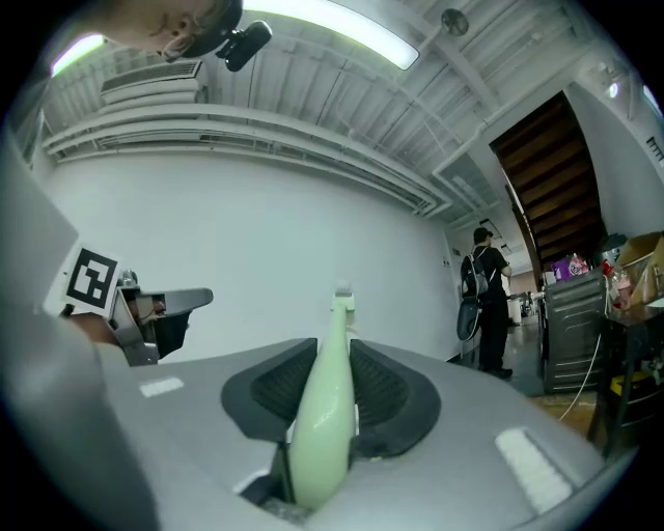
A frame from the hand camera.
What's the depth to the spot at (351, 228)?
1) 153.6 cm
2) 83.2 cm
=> 1) 153.6 cm
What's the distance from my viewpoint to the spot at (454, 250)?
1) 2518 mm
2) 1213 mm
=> 1) 2518 mm
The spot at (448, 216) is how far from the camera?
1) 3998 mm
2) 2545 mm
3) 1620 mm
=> 2) 2545 mm
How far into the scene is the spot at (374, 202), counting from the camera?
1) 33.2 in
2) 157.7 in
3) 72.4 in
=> 3) 72.4 in
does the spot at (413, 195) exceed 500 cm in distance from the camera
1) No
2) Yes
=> 1) No
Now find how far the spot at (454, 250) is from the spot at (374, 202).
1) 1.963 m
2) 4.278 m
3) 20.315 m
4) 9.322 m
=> 1) 1.963 m
